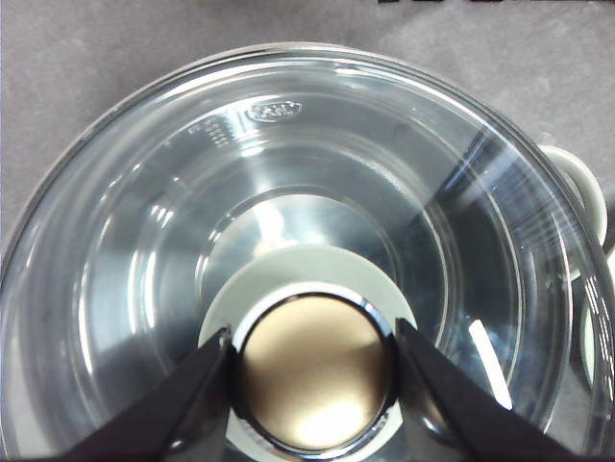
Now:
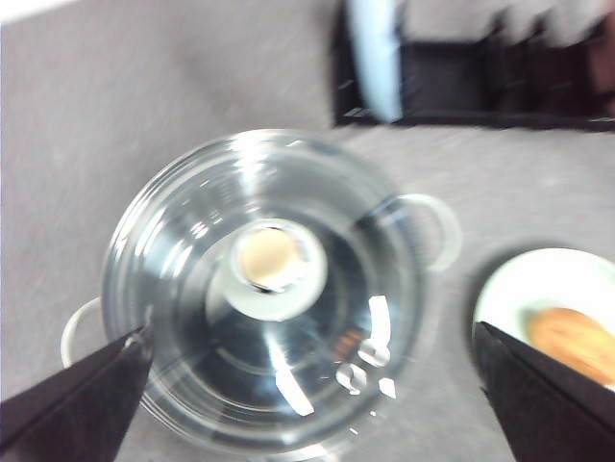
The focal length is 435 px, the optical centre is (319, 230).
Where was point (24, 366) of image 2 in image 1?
out of view
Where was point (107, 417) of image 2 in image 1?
on the gripper
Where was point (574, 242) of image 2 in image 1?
out of view
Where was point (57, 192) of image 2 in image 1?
out of view
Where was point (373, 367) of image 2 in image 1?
hidden
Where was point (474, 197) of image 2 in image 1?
[592, 115]
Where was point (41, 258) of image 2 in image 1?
out of view
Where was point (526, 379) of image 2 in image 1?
on the gripper
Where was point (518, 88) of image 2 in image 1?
out of view
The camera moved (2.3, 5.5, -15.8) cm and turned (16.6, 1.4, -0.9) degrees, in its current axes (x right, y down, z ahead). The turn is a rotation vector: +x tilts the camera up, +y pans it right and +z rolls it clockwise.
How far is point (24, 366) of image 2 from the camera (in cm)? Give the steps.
Same point in image 1: out of view, so can't triangulate
Depth ≈ 42.5 cm
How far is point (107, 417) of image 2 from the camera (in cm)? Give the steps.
Same point in image 1: it moves with the camera, so can't triangulate
Depth ≈ 8.9 cm
